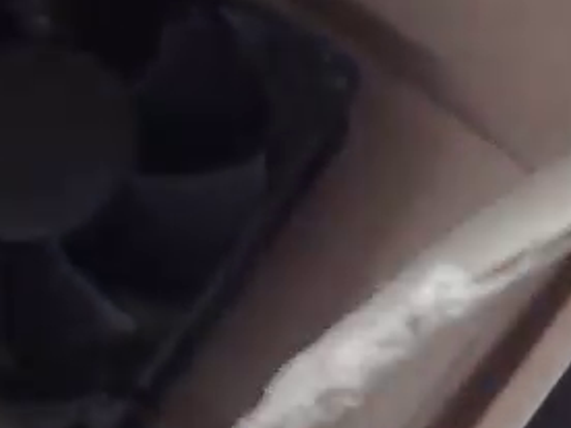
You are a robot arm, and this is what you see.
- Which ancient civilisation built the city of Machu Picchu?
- The Inca civilisation
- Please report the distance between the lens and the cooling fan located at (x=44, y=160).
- It's roughly 21.6 cm from the lens.
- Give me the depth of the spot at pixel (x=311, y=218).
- Around 24.1 cm.
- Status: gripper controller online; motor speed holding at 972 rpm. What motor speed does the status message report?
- The status message reports a motor speed of 972 rpm.
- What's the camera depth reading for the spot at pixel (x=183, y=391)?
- It's about 23.0 cm away.
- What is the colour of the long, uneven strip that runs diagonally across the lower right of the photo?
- The long, uneven strip is whitish.
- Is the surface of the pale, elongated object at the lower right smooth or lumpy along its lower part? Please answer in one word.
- Lumpy
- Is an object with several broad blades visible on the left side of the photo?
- Yes, an object with several broad blades is visible on the left side.
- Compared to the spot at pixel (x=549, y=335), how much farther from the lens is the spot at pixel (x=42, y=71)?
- 7.3 cm behind.
